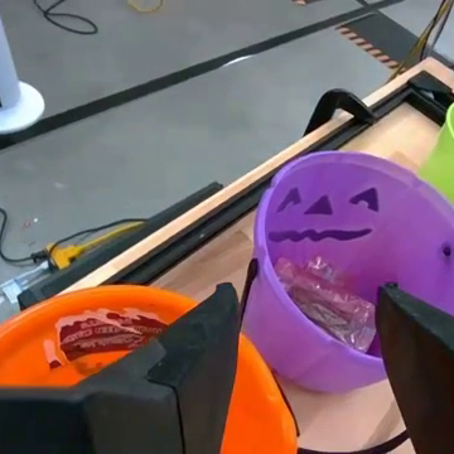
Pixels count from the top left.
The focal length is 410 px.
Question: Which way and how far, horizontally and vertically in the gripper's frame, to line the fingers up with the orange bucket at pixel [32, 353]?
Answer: Left by 13.9 cm, down by 8.0 cm.

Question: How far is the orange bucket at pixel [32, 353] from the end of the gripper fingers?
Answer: About 18.1 cm.

